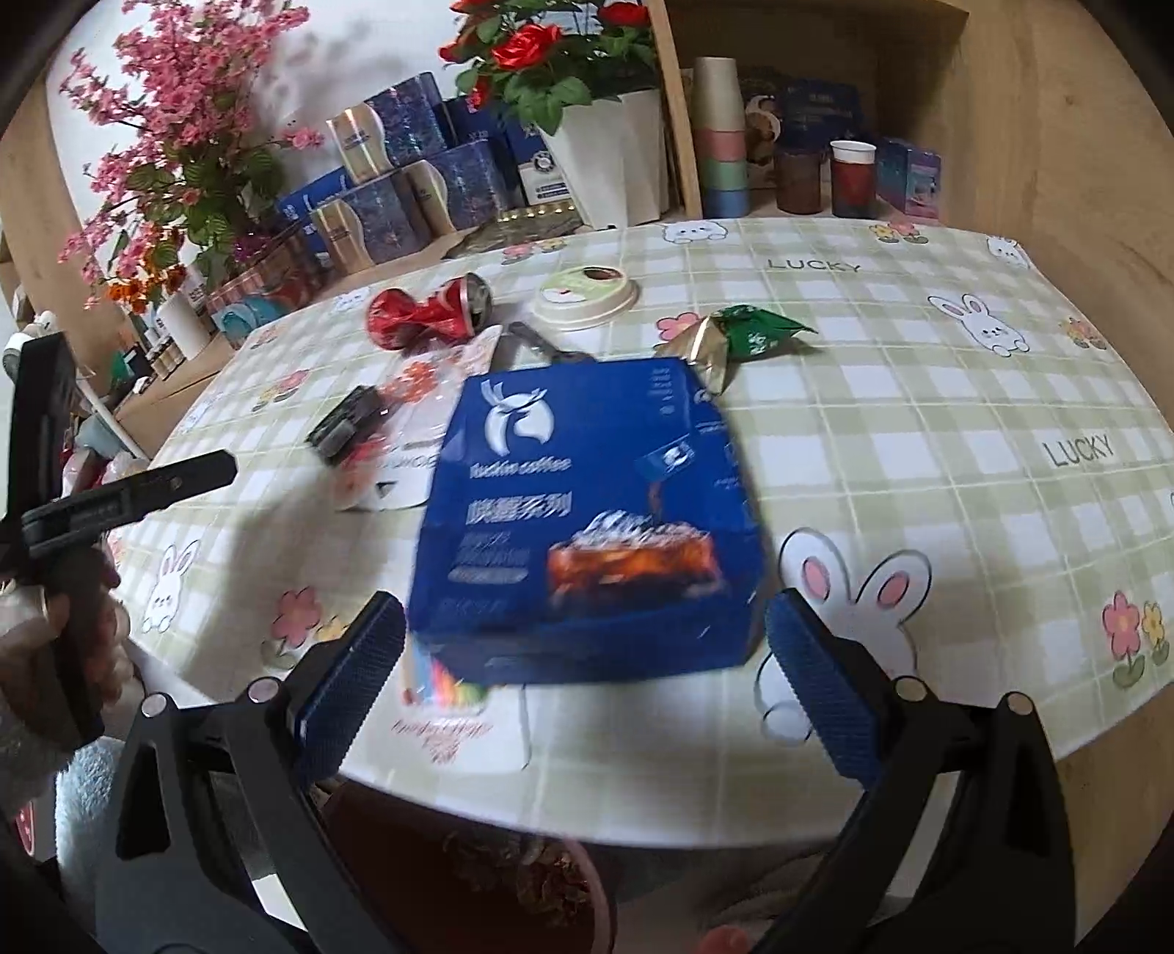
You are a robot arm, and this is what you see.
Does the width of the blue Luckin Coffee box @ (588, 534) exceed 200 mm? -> Nope
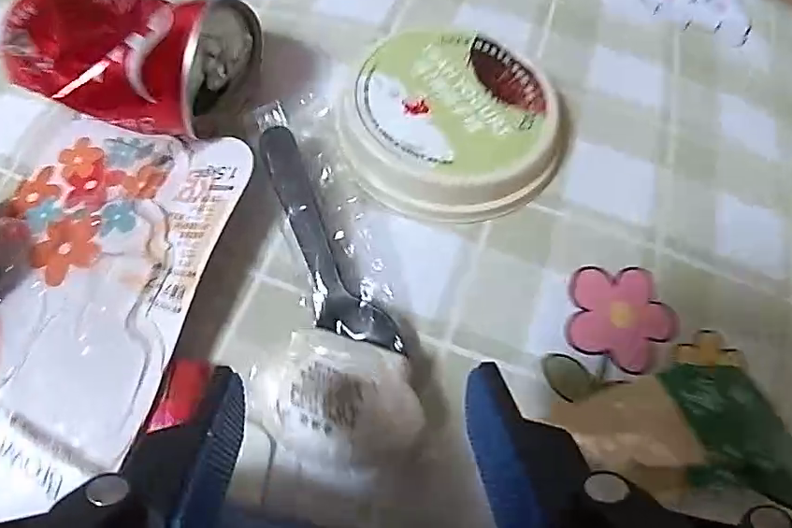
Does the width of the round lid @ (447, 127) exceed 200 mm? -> Nope
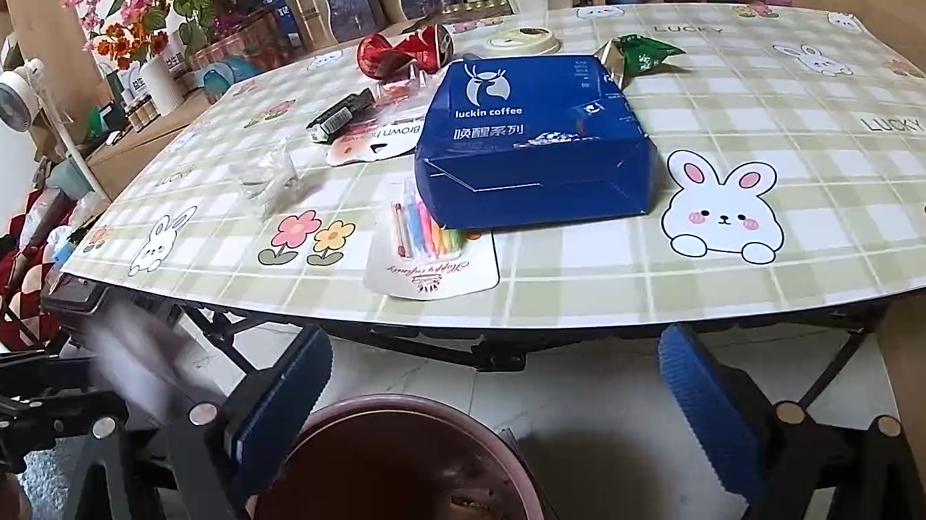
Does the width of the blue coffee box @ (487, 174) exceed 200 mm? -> Nope
